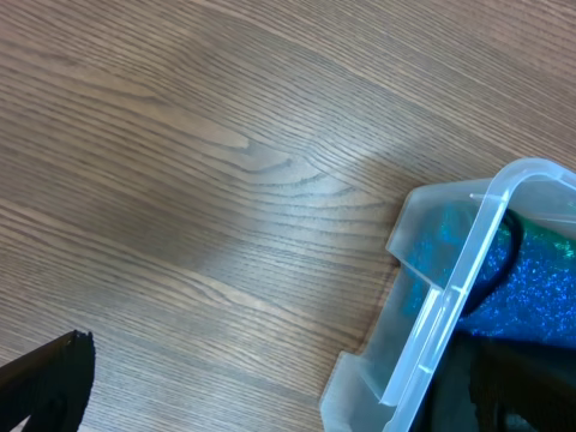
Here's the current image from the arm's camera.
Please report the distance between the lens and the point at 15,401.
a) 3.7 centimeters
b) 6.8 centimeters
b
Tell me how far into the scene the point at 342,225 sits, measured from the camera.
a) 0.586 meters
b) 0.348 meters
b
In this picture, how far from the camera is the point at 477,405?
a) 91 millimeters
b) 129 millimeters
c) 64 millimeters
a
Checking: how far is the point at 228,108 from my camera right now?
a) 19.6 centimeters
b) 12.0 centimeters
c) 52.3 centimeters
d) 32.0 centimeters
d
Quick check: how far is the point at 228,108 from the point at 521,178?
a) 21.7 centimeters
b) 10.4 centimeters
a
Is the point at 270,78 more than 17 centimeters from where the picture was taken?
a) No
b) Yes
b
